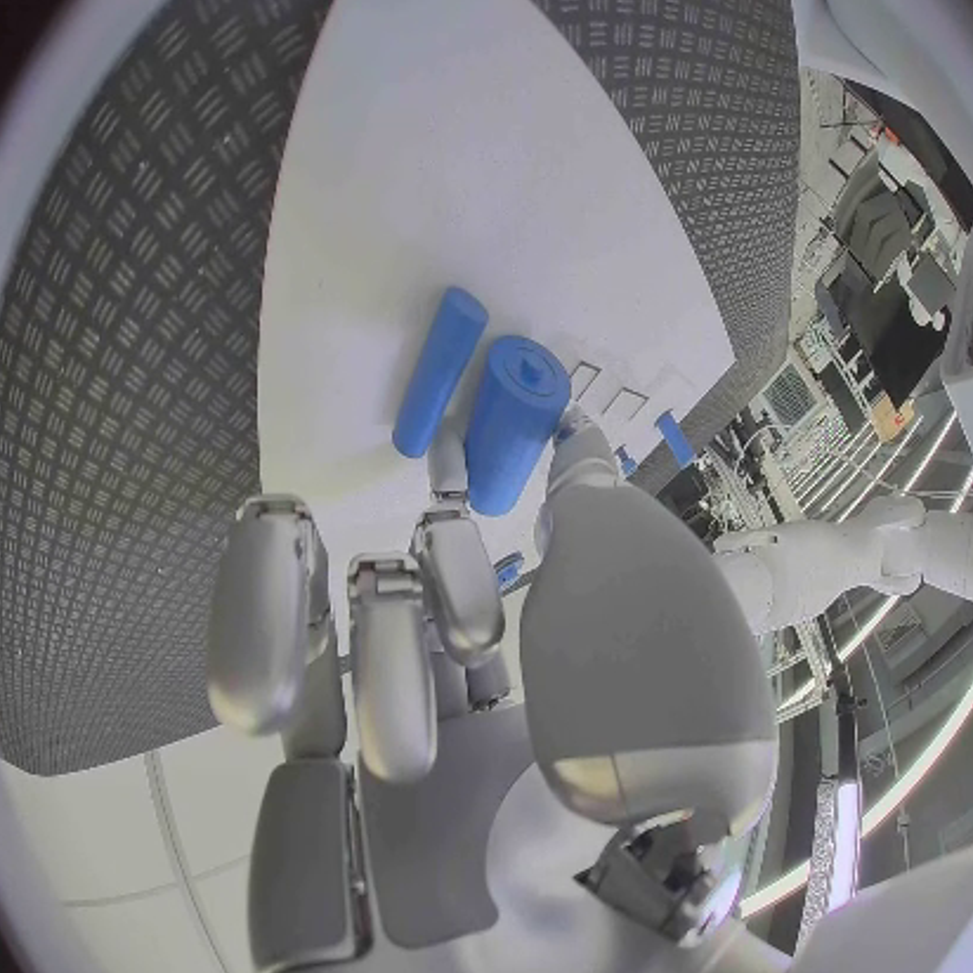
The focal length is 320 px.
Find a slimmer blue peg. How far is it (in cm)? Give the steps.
Position in the image: (438, 371)
Endpoints: (399, 450), (471, 296)
Apparent size = √((471 − 399)² + (450 − 296)²) = 170 px
True size ≈ 5.0 cm
Depth = focal length × true size / apparent size = 320 × 5.0 / 170 = 9.4 cm
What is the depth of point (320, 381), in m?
0.082
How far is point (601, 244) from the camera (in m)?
0.100
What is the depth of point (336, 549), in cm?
15.0
